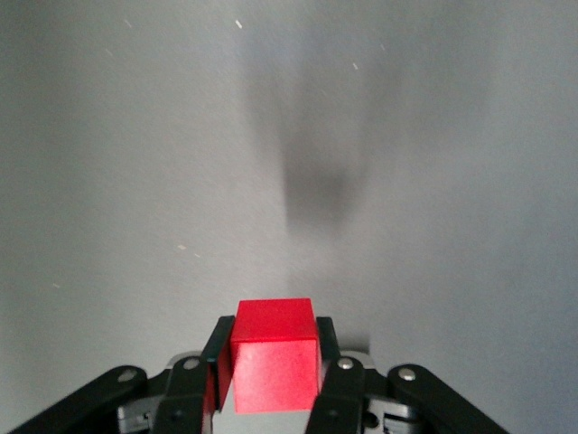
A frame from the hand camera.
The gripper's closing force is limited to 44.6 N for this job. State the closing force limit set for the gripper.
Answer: The closing force limit is 44.6 N.
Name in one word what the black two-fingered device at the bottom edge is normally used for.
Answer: Gripping
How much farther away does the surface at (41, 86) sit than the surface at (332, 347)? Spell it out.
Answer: eighty-two millimetres
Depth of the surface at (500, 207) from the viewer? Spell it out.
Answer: two hundred twenty-six millimetres
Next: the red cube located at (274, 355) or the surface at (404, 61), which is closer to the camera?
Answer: the red cube located at (274, 355)
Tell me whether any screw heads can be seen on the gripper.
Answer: Yes, several.
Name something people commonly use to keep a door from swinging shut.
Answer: A doorstop.
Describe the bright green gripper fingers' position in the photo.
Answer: They're black, not green, and at the bottom.
